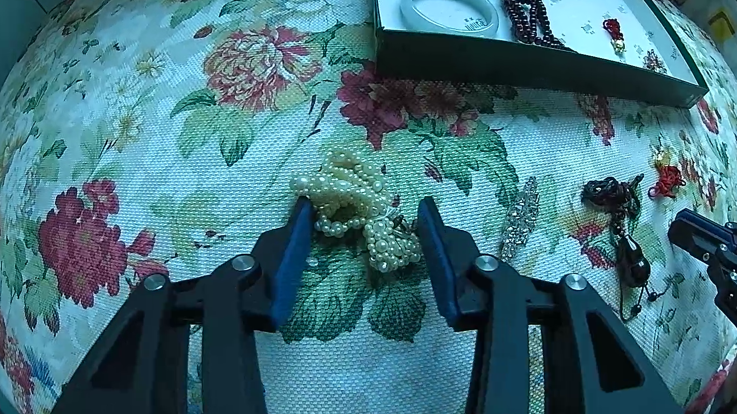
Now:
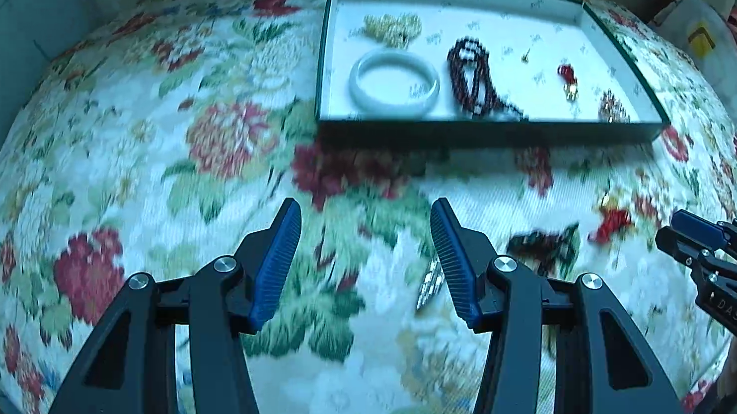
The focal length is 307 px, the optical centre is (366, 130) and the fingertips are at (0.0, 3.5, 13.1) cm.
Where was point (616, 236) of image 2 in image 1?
[670, 194]
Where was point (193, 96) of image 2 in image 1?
[213, 22]
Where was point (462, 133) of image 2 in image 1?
[531, 66]
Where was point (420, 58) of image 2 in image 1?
out of view
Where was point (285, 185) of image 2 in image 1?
[331, 117]
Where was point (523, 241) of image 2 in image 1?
[597, 188]
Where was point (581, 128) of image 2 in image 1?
[636, 77]
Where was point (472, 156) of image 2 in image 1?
[538, 96]
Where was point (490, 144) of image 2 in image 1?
[553, 86]
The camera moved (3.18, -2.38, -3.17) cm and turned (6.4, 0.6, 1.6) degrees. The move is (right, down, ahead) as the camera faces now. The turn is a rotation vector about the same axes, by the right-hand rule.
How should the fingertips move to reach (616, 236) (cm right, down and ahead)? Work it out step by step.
Match in image 1: (670, 194)
Lens distortion: too large to triangulate
Depth by eye ≈ 16.3 cm
Right of the camera ≈ 18.9 cm
Down from the camera ≈ 8.0 cm
From the fingertips = (right, down, depth) − fingertips = (18.9, 8.0, 16.3) − (0.0, 3.5, 13.1) = (18.9, 4.5, 3.2) cm
Is that point where the fingertips would close? no
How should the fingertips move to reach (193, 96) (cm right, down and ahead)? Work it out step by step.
Match in image 1: (213, 22)
Lens distortion: too large to triangulate
Depth by eye ≈ 23.0 cm
Right of the camera ≈ -14.6 cm
Down from the camera ≈ -2.9 cm
From the fingertips = (right, down, depth) − fingertips = (-14.6, -2.9, 23.0) − (0.0, 3.5, 13.1) = (-14.6, -6.4, 9.9) cm
Is that point where the fingertips would close? no
